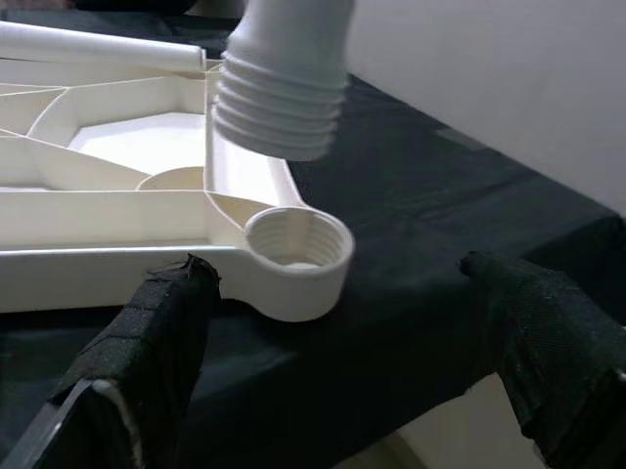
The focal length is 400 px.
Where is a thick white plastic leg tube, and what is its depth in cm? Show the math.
Pixel: (281, 85)
Edges: (223, 65), (345, 83)
Size in pixels = √((345 − 223)² + (83 − 65)²) = 123 px
True size ≈ 4.5 cm
Distance from the camera = focal length × true size ÷ size in pixels = 400 × 4.5 ÷ 123 = 14.6 cm
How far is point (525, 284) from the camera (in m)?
0.079
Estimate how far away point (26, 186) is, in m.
0.237
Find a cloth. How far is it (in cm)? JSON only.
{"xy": [290, 395], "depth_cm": 17.4}
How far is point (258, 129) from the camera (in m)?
0.142
